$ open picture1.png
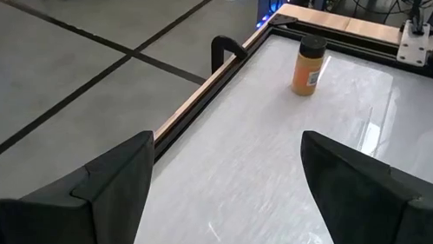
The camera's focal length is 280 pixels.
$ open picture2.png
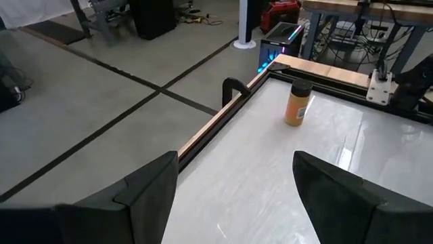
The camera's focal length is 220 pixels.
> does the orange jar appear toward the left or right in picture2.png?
right
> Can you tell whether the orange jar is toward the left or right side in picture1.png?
right
